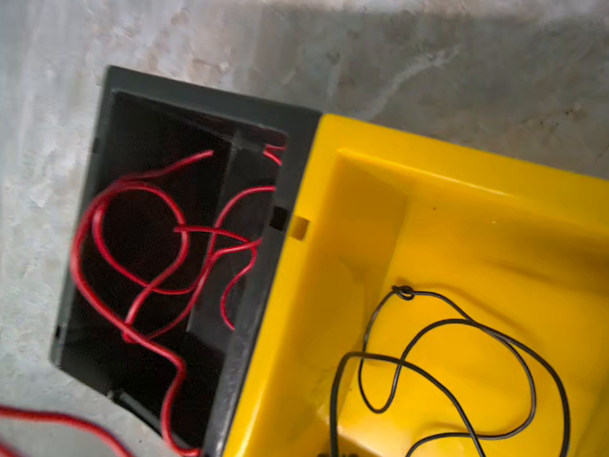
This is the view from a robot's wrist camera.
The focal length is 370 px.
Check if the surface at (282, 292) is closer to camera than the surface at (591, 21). Yes.
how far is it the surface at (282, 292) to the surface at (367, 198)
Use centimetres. Roughly 4.6 centimetres.
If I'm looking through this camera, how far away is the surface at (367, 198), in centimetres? Roughly 13.8 centimetres.
